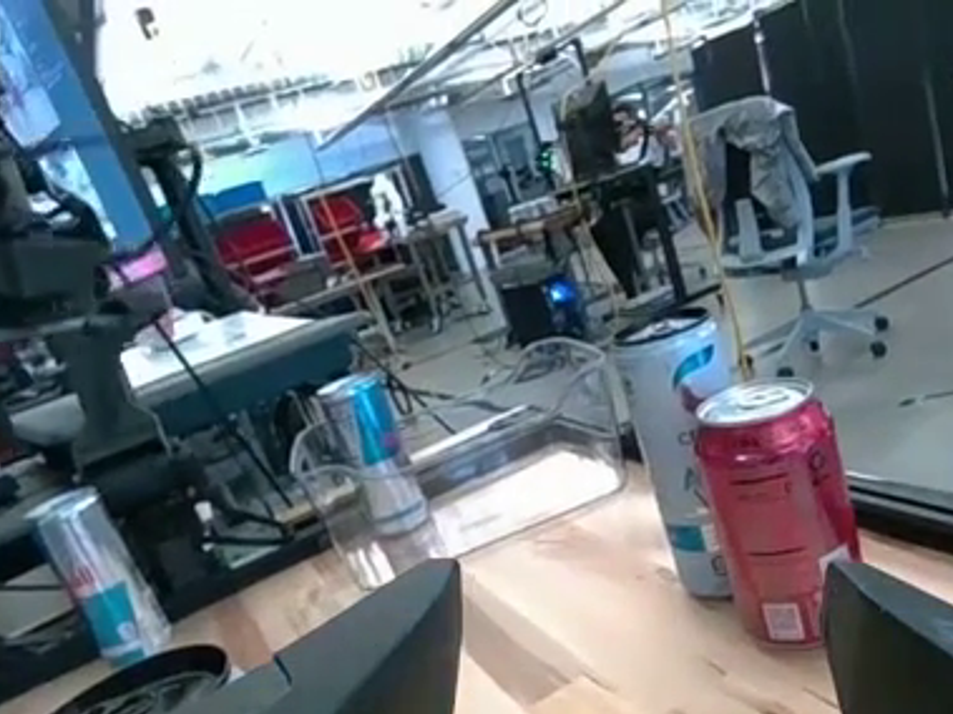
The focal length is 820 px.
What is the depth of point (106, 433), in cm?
64.3
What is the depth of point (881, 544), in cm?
46.4
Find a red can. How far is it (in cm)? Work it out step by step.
Position in the image: (765, 436)
Edge pixels: (751, 384), (816, 645)
Apparent size = √((816 − 751)² + (645 − 384)²) = 269 px
Real size ≈ 12.8 cm
Depth = focal length × real size ÷ apparent size = 820 × 12.8 ÷ 269 = 39.0 cm
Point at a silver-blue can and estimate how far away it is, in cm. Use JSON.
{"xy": [358, 406], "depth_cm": 59.6}
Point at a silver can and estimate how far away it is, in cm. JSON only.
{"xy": [84, 544], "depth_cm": 60.5}
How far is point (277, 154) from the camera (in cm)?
503.5
